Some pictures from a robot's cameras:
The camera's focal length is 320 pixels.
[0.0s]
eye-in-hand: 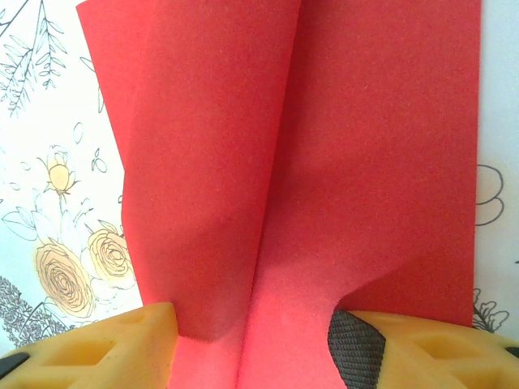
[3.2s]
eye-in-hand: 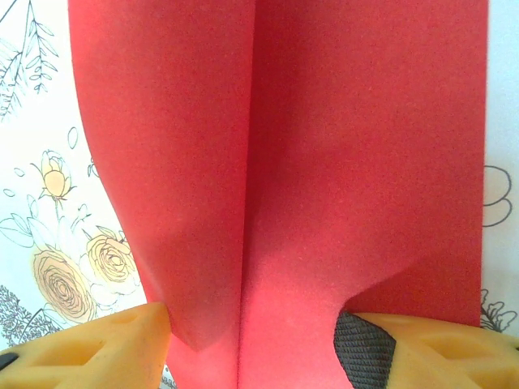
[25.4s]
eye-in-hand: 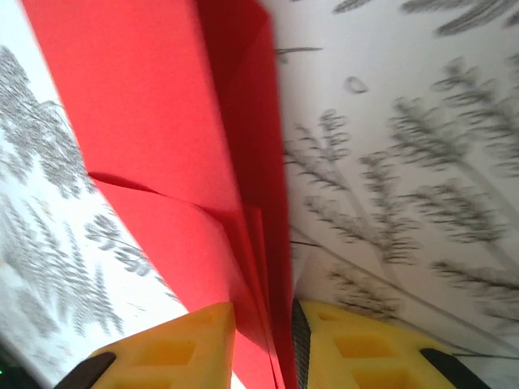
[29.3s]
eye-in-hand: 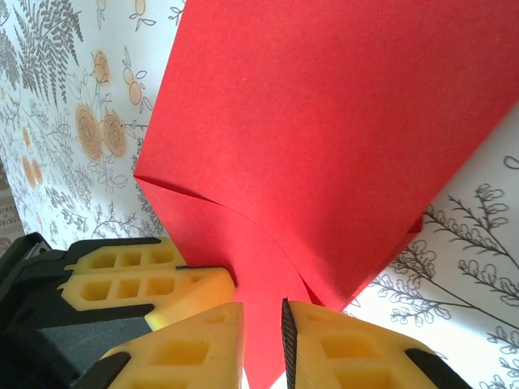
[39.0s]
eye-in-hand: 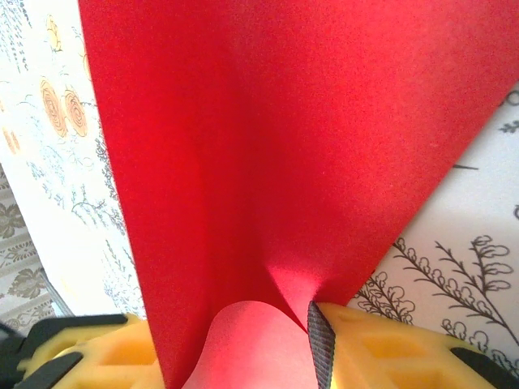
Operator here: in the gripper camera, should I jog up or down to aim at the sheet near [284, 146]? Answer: Camera frame says up.
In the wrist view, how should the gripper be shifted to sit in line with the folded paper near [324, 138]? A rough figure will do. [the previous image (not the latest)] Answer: Go 17 millimetres right and 48 millimetres up.
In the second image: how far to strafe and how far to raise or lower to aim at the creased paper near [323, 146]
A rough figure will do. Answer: 11 millimetres right and 53 millimetres up should do it.
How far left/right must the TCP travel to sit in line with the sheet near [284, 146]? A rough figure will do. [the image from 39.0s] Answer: Around 4 millimetres right.
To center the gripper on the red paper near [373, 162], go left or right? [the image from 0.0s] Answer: Right, I think.
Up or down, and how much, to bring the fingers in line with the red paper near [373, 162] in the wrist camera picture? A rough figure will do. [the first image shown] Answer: Moving 51 millimetres up aligns it.
